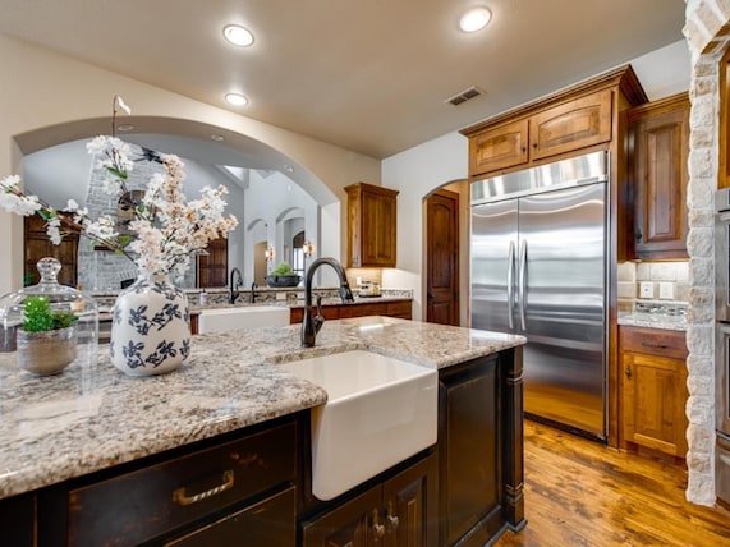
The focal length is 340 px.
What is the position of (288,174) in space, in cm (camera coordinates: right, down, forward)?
(-103, -132, 449)

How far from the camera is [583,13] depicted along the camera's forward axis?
2.20 meters

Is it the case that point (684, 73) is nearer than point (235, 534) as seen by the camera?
No

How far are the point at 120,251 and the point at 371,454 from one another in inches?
38.9

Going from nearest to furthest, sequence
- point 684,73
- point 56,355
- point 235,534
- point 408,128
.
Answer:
point 235,534 < point 56,355 < point 684,73 < point 408,128

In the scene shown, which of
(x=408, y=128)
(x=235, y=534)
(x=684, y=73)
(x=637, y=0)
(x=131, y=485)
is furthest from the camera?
(x=408, y=128)

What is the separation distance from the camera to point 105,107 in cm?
268

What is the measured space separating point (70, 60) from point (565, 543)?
4.43 metres

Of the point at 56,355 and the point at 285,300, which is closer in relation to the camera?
the point at 56,355

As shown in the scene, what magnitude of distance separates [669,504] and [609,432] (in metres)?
0.57

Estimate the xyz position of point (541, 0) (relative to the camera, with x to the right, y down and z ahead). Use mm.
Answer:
(1064, -1653, 2081)

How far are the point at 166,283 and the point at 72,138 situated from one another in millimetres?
2890

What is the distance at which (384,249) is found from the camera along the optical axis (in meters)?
4.57

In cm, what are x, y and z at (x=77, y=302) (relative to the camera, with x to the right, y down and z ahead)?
(-92, 9, 106)

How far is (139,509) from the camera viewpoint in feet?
2.09

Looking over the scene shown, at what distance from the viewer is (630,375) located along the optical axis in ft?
7.67

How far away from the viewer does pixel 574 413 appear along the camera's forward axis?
2578 millimetres

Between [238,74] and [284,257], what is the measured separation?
6.17 m

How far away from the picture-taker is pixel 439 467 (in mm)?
1277

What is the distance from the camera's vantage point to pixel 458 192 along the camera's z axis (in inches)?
217

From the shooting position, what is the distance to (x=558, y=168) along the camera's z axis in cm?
266

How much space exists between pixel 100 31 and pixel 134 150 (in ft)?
20.0

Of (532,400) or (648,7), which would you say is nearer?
(648,7)
